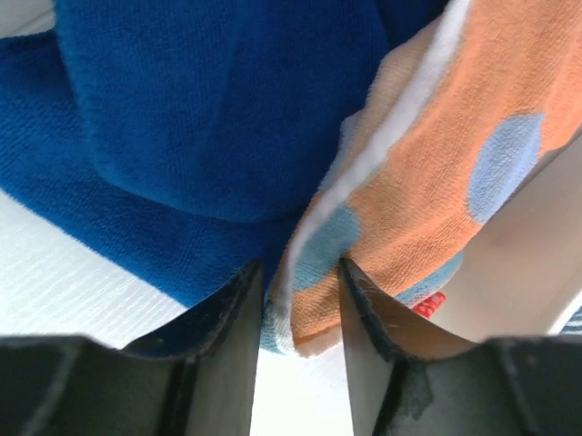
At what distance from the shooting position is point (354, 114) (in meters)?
0.140

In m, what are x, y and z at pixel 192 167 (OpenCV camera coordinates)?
(-0.031, -0.016, 0.125)

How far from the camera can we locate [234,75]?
0.121 metres

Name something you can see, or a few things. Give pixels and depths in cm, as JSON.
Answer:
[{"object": "peach towel", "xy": [462, 118], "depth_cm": 12.6}, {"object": "blue towel", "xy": [190, 109], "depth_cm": 11.9}]

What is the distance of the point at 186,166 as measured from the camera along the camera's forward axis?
12.4cm

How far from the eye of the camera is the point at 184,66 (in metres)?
0.115

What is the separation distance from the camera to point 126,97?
112mm

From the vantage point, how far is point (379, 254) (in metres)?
0.140

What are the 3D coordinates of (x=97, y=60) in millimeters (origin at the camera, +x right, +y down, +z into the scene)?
(-52, -42, 106)

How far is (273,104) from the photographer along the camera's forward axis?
0.129 meters

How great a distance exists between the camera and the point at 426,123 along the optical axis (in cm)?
12.1

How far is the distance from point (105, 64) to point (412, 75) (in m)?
0.089

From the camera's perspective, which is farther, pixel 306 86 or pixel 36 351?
pixel 306 86

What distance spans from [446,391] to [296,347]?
107 mm

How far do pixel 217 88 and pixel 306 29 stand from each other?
0.113 ft

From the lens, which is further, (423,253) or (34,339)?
(423,253)

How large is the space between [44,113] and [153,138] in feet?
0.093

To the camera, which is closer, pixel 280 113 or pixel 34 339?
pixel 34 339
